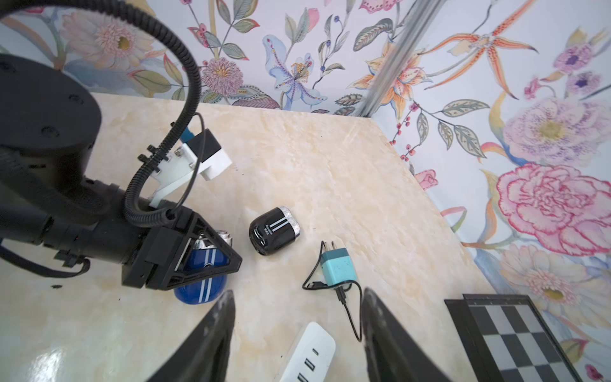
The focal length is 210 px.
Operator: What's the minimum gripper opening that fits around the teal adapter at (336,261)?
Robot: Approx. 1.8 inches
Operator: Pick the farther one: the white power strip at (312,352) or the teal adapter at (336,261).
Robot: The teal adapter
